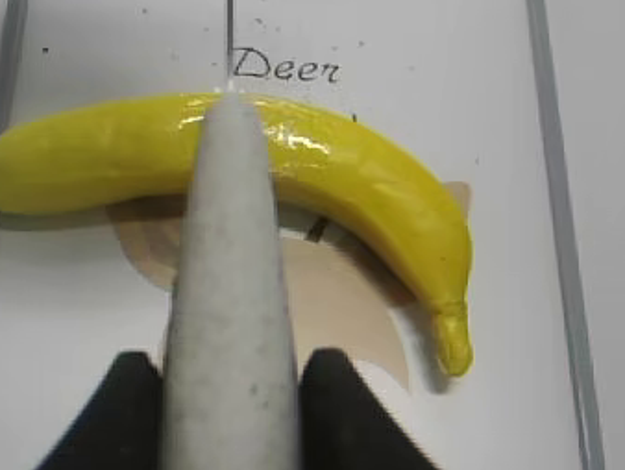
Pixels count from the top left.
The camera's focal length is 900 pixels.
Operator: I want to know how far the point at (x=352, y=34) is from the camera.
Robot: That's 36.5cm.
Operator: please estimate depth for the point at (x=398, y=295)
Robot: The point at (x=398, y=295) sits about 32.5cm away.
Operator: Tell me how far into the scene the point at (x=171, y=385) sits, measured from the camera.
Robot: Around 10.3cm.
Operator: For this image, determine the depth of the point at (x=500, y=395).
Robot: It's 31.6cm away.
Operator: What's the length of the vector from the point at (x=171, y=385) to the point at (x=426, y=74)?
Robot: The distance is about 27.7cm.
